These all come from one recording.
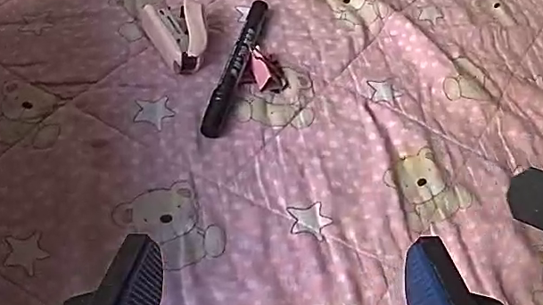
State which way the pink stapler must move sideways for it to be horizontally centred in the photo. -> right
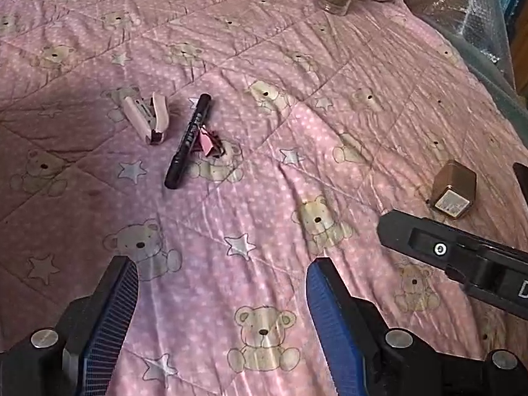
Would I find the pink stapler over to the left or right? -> left
